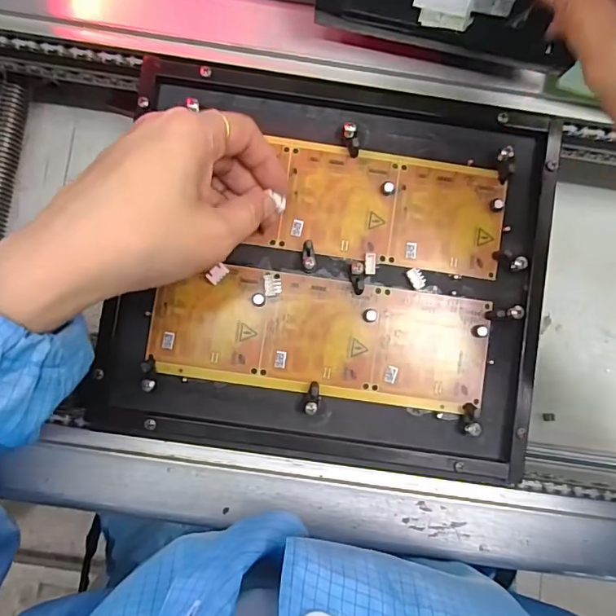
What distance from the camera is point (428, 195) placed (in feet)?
1.037

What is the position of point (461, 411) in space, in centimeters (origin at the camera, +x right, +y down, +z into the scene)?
(9.8, 6.5, 30.8)

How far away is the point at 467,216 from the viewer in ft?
1.036

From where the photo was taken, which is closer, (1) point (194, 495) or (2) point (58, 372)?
(2) point (58, 372)

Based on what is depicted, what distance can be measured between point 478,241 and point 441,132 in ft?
0.247

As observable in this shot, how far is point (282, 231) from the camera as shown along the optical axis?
313mm

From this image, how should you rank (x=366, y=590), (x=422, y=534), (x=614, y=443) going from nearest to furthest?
(x=366, y=590), (x=422, y=534), (x=614, y=443)

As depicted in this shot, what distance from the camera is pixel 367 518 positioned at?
0.971 ft

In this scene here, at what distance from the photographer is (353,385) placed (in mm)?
309

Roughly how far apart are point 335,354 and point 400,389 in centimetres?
4.7

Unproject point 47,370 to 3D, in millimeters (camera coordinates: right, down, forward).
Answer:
(-109, 26, 204)

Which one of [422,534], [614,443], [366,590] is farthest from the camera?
[614,443]

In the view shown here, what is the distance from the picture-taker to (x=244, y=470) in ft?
0.980

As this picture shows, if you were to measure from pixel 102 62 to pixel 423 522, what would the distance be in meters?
0.359

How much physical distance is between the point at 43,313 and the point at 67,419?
15.0 cm

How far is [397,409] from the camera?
0.310m

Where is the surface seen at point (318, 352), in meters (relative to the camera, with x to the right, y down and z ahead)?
(0.006, 0.028, 0.310)

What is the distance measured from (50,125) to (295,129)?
0.774 feet

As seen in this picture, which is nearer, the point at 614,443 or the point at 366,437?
the point at 366,437

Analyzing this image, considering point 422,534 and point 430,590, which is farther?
point 422,534

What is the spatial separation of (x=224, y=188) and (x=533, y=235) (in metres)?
0.196

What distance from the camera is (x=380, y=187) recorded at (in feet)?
1.033

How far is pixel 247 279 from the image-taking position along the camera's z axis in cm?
31.1
